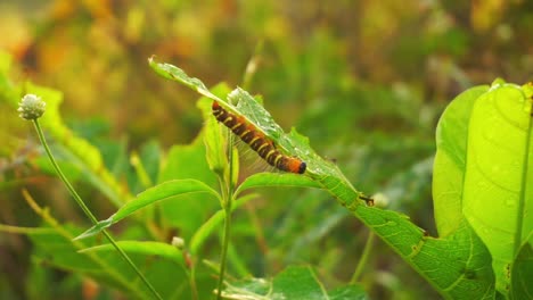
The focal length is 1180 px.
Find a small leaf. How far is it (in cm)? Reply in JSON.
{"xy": [149, 200], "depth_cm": 41.5}
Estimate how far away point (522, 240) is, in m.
0.41
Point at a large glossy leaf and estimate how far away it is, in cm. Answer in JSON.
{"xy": [452, 160], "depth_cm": 44.1}
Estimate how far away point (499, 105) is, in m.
0.40
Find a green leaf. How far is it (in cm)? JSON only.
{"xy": [272, 133], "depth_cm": 39.3}
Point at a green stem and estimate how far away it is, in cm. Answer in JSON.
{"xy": [363, 258], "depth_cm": 51.5}
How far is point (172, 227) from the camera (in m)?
0.62
